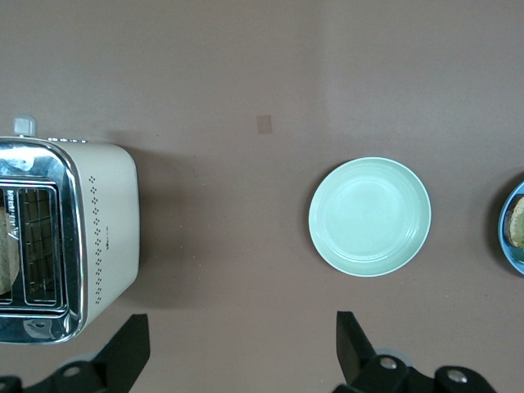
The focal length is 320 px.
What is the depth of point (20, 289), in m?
0.375
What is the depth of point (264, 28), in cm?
49.6
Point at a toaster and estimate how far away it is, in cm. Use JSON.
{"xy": [69, 237], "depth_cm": 36.3}
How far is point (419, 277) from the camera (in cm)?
55.3
